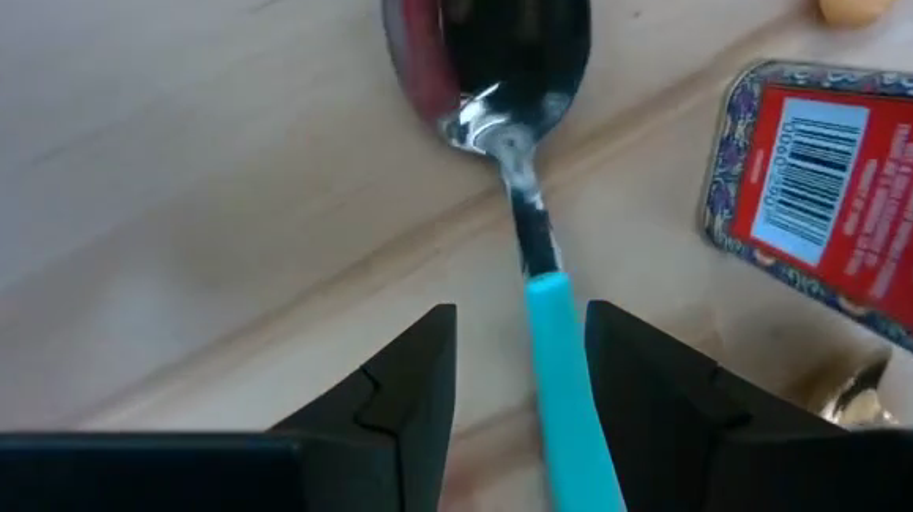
If the teal-handled spoon seen at (505,120) and the red spice can seen at (852,213) traded places in a tray, with the red spice can seen at (852,213) moving to where the teal-handled spoon seen at (505,120) is, which way in the image would the red spice can seen at (852,213) move, right or left?
left

For the quickest grab of the red spice can seen at (852,213), should the gripper parked at the right or left edge of the picture be used?
right

